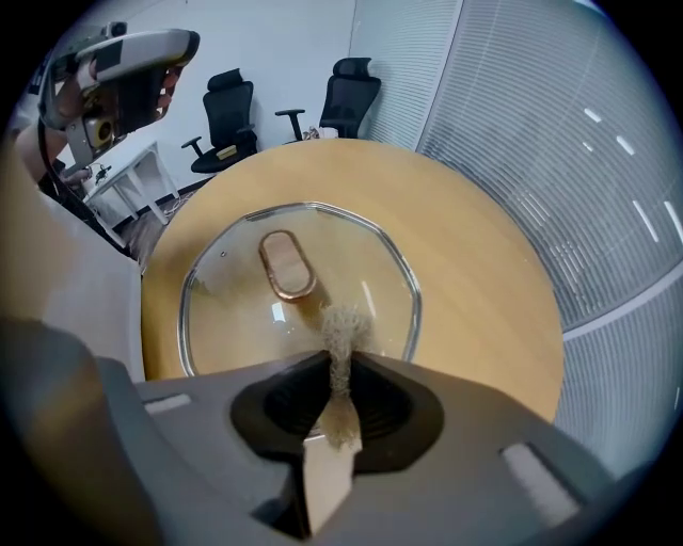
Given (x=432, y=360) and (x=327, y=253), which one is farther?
(x=327, y=253)

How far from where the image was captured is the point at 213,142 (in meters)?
1.05

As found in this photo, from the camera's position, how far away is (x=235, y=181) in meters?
0.30

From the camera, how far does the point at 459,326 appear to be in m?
0.19

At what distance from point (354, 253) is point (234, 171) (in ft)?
1.26

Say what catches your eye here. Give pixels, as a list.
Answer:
- glass lid (231,308)

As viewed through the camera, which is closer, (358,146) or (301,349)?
(301,349)

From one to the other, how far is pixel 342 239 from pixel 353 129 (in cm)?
113.8

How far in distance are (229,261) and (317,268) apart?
0.404 feet

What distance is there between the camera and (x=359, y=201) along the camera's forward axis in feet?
0.98

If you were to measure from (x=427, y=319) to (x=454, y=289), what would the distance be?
78mm

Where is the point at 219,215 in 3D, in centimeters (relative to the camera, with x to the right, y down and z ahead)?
(-22.2, -10.0, 24.1)

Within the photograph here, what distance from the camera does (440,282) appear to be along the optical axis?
22.5cm

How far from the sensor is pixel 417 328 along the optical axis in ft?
0.60

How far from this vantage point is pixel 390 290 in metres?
0.20

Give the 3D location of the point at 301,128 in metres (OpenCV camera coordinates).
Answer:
(-0.353, -1.224, 1.096)

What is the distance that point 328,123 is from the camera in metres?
0.72

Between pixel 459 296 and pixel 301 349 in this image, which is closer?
pixel 301 349
